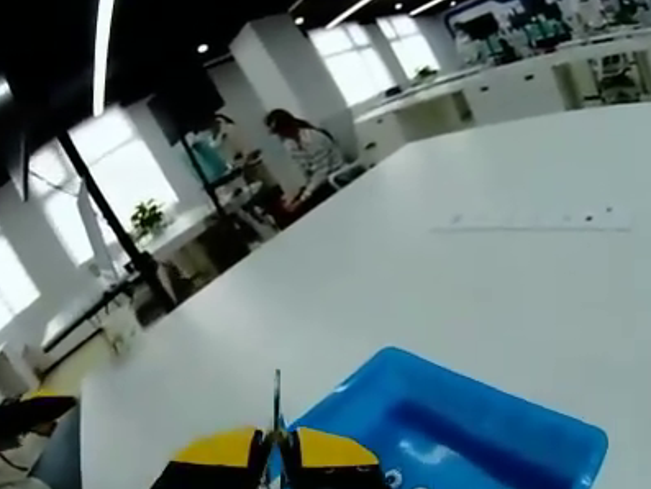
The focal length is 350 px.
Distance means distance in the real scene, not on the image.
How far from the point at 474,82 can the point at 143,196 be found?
376.7 centimetres

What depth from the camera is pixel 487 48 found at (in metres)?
4.207

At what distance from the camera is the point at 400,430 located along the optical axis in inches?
8.56

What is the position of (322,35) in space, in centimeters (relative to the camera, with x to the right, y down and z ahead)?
(6.8, -338.2, 488.2)

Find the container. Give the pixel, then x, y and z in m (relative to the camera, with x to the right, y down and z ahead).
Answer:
(514, 434), at (0.108, 0.100, 0.149)

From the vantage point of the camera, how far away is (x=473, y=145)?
31.08 inches

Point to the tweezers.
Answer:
(277, 412)

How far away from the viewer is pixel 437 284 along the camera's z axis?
37.1cm

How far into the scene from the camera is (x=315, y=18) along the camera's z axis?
4574mm

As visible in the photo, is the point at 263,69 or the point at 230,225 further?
the point at 263,69

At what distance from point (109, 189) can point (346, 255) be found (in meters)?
4.049

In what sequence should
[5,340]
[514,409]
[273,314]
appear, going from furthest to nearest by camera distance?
[5,340] → [273,314] → [514,409]

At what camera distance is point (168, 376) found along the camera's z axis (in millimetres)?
435

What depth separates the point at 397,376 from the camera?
0.228m

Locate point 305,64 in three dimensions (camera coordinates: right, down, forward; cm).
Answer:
(-17.1, -219.1, 382.0)

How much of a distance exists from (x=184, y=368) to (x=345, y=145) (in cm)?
199.9

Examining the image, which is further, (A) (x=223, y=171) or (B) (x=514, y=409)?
(A) (x=223, y=171)

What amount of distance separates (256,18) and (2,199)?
3.773 meters

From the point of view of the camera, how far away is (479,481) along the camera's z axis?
0.155 m
